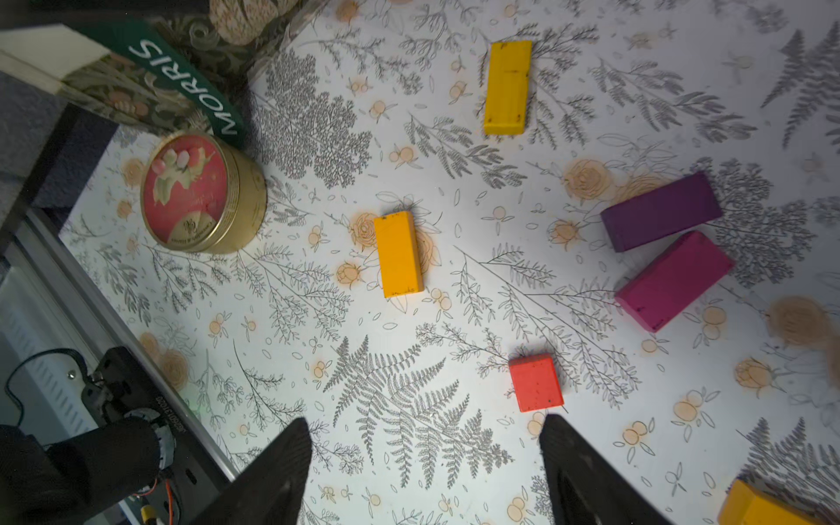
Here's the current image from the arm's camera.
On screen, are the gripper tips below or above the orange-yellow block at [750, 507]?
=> In the shot, the gripper tips are above the orange-yellow block at [750, 507].
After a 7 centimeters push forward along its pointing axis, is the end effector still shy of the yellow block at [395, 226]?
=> yep
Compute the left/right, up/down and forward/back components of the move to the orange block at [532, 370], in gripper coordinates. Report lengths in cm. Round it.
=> The hand-frame displacement from the fingertips to the orange block at [532, 370] is 7 centimeters to the right, 6 centimeters down and 9 centimeters forward.
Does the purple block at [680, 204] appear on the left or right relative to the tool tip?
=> Right, no doubt.
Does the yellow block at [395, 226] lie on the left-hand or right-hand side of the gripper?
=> Left, as far as I can tell.
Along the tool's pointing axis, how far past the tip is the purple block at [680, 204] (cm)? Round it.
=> 12 centimeters in the pointing direction.
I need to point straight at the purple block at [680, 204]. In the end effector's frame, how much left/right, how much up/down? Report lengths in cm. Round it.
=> The gripper should go 16 centimeters to the right and 4 centimeters up.
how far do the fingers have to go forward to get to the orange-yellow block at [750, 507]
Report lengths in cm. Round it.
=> 3 centimeters forward.
